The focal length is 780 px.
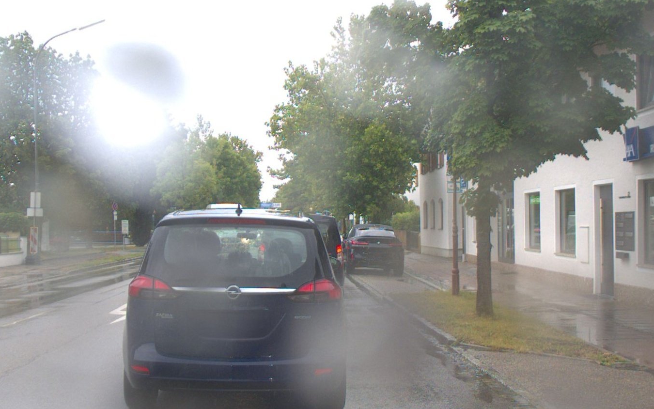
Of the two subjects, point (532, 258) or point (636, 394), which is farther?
point (532, 258)

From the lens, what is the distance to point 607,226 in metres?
17.8

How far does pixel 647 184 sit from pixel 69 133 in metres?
30.7

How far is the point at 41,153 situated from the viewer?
126ft

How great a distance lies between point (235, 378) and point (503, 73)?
825 centimetres

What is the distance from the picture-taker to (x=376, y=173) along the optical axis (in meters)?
38.0

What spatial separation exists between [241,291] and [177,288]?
52 cm

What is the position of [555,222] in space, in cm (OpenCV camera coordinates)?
(607, 45, 2097)

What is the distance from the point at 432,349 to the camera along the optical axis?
33.8 ft

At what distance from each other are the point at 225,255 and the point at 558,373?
4217 mm

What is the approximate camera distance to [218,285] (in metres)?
5.68

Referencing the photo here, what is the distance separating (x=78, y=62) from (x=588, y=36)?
3393 cm

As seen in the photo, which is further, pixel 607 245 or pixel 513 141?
pixel 607 245

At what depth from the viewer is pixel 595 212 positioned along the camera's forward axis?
18.1 meters

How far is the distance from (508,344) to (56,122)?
33.2 metres

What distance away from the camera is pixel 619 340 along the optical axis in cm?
1056

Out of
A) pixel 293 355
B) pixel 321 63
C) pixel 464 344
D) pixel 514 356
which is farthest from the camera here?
pixel 321 63

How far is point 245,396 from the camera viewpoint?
18.1 ft

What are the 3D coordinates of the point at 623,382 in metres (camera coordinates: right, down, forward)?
(2.88, 1.65, 7.66)

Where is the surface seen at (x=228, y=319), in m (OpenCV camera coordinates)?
(-0.72, 0.80, 5.66)

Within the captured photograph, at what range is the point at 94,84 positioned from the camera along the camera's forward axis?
1594 inches

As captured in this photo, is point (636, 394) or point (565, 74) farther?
point (565, 74)

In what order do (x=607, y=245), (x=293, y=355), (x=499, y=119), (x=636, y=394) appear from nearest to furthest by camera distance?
(x=293, y=355) < (x=636, y=394) < (x=499, y=119) < (x=607, y=245)
